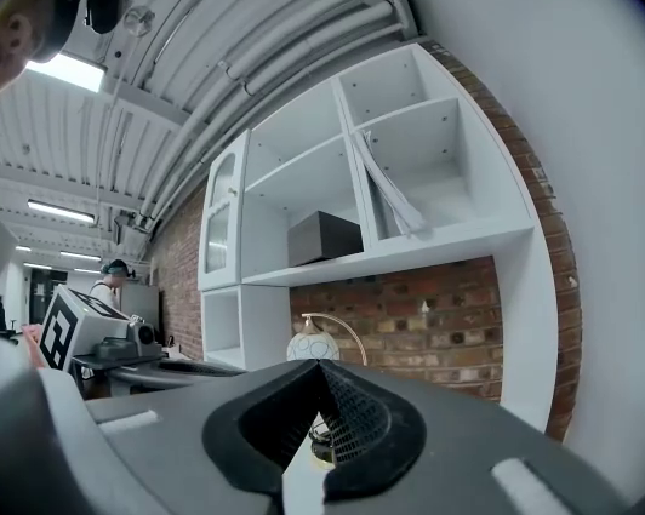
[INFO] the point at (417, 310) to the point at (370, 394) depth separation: 46.7 centimeters.
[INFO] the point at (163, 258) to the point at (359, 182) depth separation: 183.5 centimeters.
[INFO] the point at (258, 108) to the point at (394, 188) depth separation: 77.1 centimeters.
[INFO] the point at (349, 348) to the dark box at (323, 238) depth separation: 26.2 centimeters.
